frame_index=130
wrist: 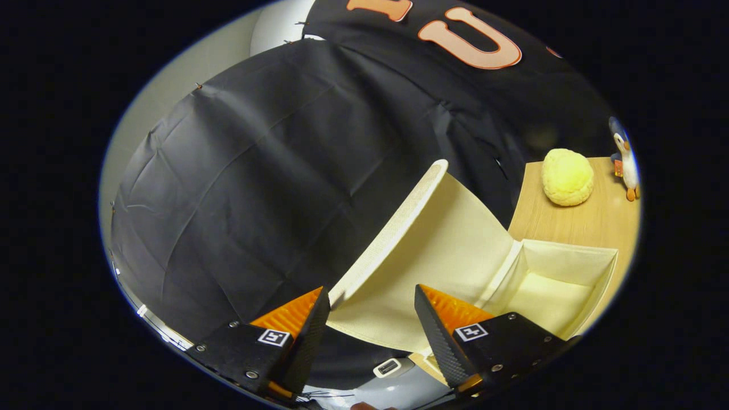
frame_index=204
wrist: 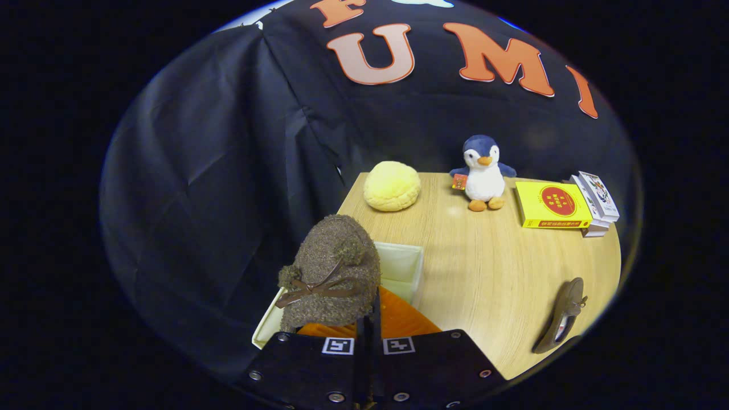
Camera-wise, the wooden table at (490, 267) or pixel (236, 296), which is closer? Pretty sure it's the wooden table at (490, 267).
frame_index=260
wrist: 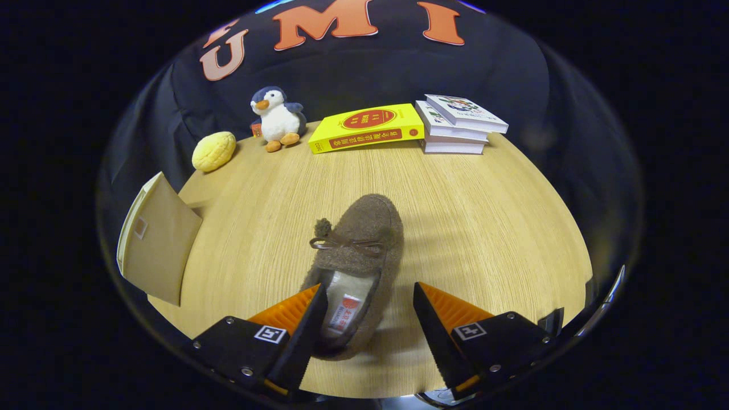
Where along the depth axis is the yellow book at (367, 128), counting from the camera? 38.7 cm or so.
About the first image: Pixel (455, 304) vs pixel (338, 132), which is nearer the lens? Looks like pixel (455, 304).
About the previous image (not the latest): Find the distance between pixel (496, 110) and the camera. Close to 42.7 cm.
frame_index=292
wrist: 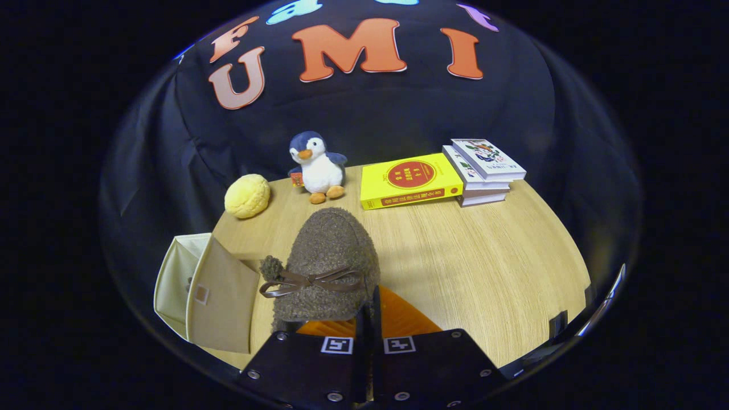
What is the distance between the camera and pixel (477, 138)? Somewhere near 62.4 cm.
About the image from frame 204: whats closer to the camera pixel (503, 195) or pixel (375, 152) Pixel (503, 195), by the look of it.
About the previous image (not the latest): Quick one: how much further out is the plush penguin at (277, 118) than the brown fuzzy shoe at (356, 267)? The gap is 25.9 cm.
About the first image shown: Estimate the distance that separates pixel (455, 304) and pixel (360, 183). It's about 52.4 cm.
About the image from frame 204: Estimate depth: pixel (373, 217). About 55.7 cm.
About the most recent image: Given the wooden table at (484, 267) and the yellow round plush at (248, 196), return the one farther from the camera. I think the yellow round plush.
